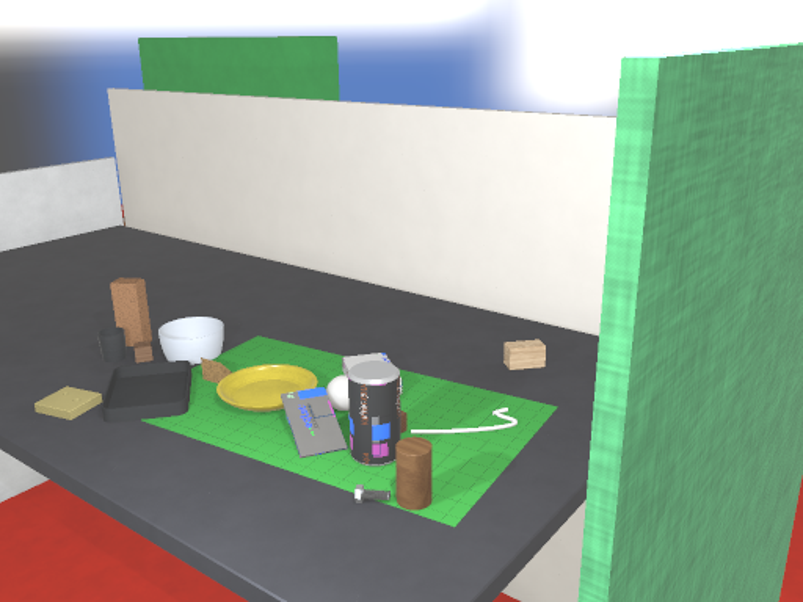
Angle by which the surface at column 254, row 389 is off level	2°
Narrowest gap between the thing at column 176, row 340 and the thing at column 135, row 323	4.8 centimetres
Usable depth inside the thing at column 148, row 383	1.9 centimetres
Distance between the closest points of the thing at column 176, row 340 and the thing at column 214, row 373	4.9 centimetres
